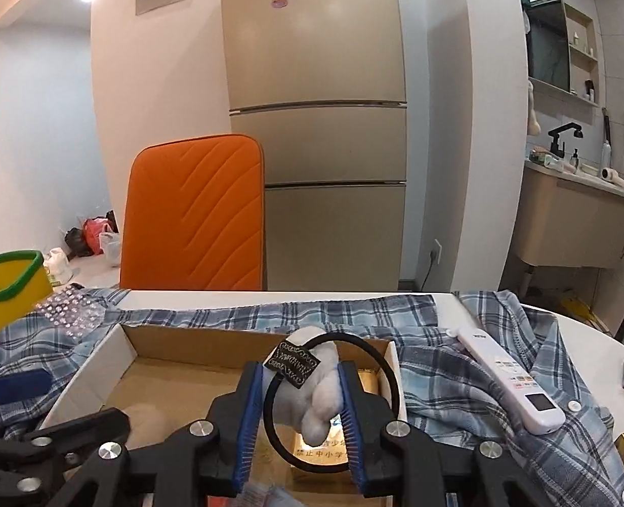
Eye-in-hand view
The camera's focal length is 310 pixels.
### What's the camera's distance to point <515, 67>?
a: 129.9 cm
b: 26.4 cm
c: 76.3 cm
d: 44.9 cm
c: 76.3 cm

### Verify: point <358, 54> has smaller depth from the camera than point <468, 115>.
a: Yes
b: No
a: Yes

### the camera and point <231, 496> more than 2 cm apart?
a: Yes
b: No
a: Yes

### Need depth of point <504, 59> from the camera.
a: 76.0 cm
b: 135.4 cm
a: 76.0 cm

### I'd like to know the distance between point <548, 338> and point <313, 208>.
a: 128.8 cm
b: 207.1 cm
c: 80.1 cm
c: 80.1 cm

### How far does the camera sit from point <313, 208>?
a: 164.9 cm
b: 33.1 cm
c: 56.5 cm
d: 96.5 cm
d: 96.5 cm

### Compute the depth of point <548, 338> in camera coordinates.
a: 22.8 cm
b: 35.4 cm
c: 14.6 cm
d: 9.4 cm
a: 22.8 cm

### Not the pixel distance, the real one: how far is point <504, 59> from point <468, 115>?
a: 39.0 cm
b: 27.0 cm
c: 18.7 cm
d: 13.0 cm
b: 27.0 cm

